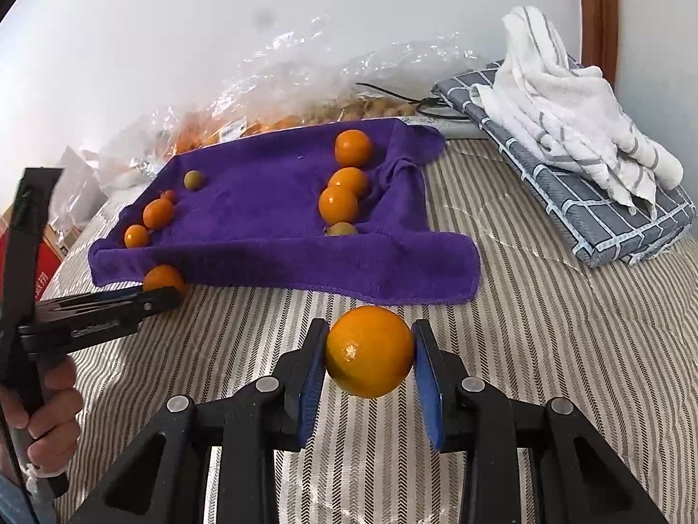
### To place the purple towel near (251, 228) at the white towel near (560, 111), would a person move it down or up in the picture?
Up.

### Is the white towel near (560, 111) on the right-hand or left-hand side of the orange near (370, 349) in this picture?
Right.

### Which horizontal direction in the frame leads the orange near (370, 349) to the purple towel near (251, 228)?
Left.

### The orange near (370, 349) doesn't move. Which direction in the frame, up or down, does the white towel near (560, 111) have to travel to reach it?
Down.

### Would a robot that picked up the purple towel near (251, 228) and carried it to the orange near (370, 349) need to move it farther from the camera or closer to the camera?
Closer.

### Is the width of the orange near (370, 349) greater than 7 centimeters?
No.

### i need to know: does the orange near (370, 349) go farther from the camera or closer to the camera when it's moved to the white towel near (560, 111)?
Farther.

